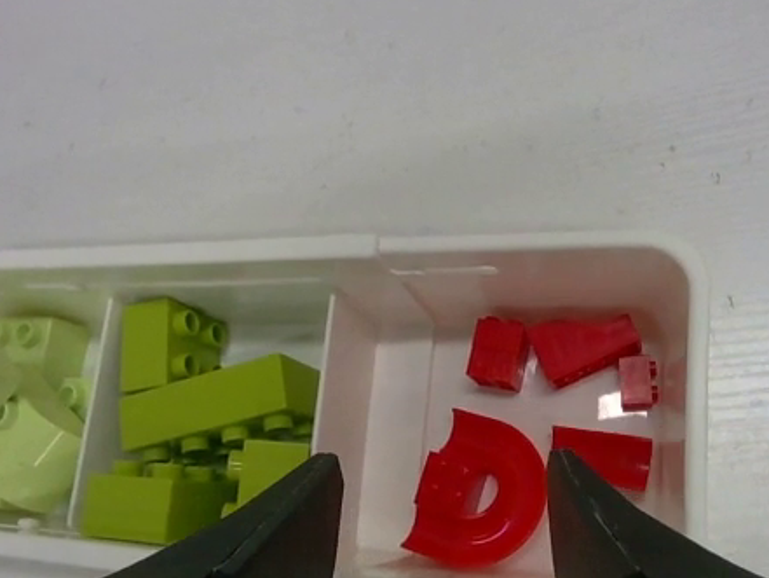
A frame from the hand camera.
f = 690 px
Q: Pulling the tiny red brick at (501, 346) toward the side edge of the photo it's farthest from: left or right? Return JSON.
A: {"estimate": "left"}
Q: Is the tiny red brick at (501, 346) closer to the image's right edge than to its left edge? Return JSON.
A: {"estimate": "yes"}
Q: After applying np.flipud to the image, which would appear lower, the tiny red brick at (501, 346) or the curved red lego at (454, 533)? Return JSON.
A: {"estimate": "the tiny red brick"}
